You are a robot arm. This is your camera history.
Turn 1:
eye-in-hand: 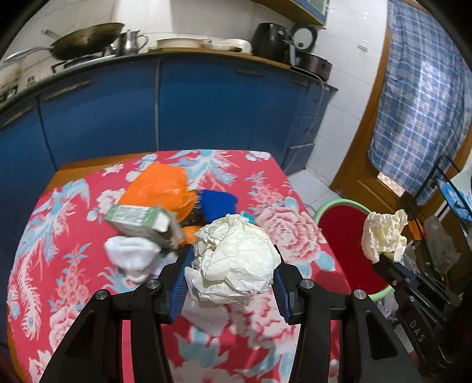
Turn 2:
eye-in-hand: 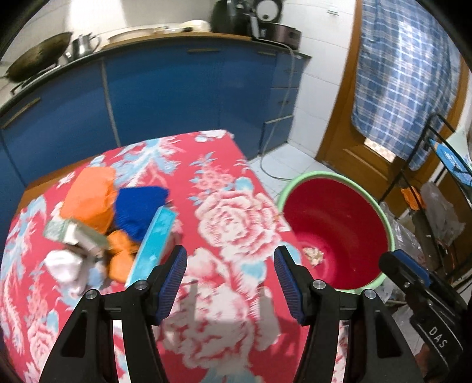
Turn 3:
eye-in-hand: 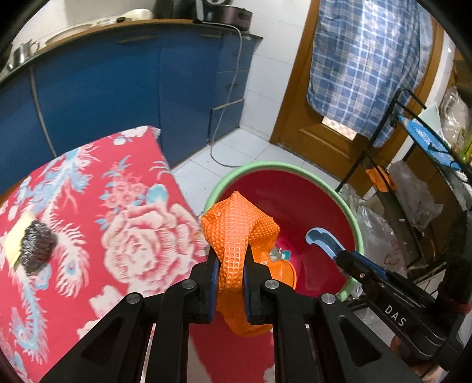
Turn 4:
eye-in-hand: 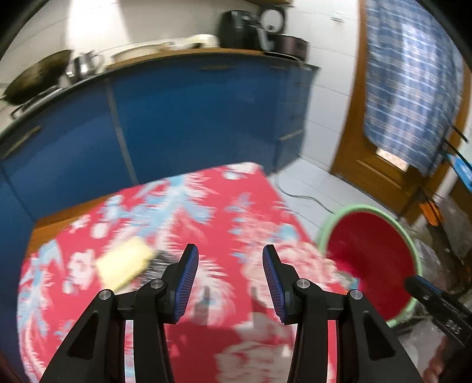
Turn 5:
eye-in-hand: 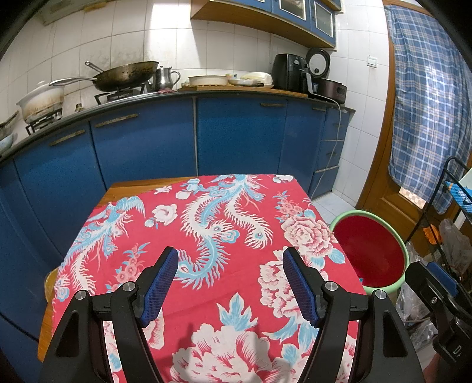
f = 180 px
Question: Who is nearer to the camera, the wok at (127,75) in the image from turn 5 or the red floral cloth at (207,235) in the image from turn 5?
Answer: Comparing the wok at (127,75) in the image from turn 5 and the red floral cloth at (207,235) in the image from turn 5, the smaller distance from the camera belongs to the red floral cloth.

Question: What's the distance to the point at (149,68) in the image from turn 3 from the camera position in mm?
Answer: In camera coordinates, the point at (149,68) in the image from turn 3 has a depth of 484 millimeters.

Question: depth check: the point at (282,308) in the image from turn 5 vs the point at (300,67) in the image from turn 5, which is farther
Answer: In terms of distance to the camera, between the point at (282,308) in the image from turn 5 and the point at (300,67) in the image from turn 5 the larger belongs to the point at (300,67) in the image from turn 5.

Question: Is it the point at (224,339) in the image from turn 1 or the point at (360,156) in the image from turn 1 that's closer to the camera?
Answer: Comparing the point at (224,339) in the image from turn 1 with the point at (360,156) in the image from turn 1, the nearer to the camera is the point at (224,339) in the image from turn 1.

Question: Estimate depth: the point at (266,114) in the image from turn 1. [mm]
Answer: The point at (266,114) in the image from turn 1 sits 823 millimeters from the camera.

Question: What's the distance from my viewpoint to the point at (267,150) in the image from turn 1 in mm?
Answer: The distance between the lens and the point at (267,150) in the image from turn 1 is 1028 millimeters.

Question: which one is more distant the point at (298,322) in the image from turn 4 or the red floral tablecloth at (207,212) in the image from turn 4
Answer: Of the point at (298,322) in the image from turn 4 and the red floral tablecloth at (207,212) in the image from turn 4, the one with the larger depth is the red floral tablecloth at (207,212) in the image from turn 4.

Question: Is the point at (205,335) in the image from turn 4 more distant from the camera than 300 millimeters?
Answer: No

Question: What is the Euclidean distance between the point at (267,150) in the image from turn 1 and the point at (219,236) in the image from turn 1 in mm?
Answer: The actual distance between the point at (267,150) in the image from turn 1 and the point at (219,236) in the image from turn 1 is close to 1002 millimeters.

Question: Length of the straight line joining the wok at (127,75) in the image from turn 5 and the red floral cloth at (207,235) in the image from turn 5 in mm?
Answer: The real-world distance between the wok at (127,75) in the image from turn 5 and the red floral cloth at (207,235) in the image from turn 5 is approximately 681 millimeters.

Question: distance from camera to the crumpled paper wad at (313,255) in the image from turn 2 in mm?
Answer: The crumpled paper wad at (313,255) in the image from turn 2 lies at roughly 444 millimeters from the camera.

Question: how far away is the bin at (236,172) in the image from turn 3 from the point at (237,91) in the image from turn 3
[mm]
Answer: The actual distance between the point at (237,91) in the image from turn 3 and the bin at (236,172) in the image from turn 3 is close to 1080 millimeters.

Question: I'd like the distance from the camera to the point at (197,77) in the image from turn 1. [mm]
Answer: The z-distance from the camera to the point at (197,77) in the image from turn 1 is 507 millimeters.

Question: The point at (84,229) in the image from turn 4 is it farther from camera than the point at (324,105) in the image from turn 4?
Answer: No

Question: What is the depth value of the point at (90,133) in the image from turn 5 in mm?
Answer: The range from the camera to the point at (90,133) in the image from turn 5 is 437 millimeters.

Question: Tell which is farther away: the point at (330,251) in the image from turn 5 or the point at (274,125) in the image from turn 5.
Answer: When the point at (330,251) in the image from turn 5 and the point at (274,125) in the image from turn 5 are compared by camera distance, the farther is the point at (274,125) in the image from turn 5.

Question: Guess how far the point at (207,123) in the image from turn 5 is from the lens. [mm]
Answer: The picture puts the point at (207,123) in the image from turn 5 at a depth of 652 millimeters.

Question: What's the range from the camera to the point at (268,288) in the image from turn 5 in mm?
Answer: Relative to the camera, the point at (268,288) in the image from turn 5 sits at a depth of 248 millimeters.

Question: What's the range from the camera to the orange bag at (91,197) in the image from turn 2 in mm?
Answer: In camera coordinates, the orange bag at (91,197) in the image from turn 2 has a depth of 183 millimeters.

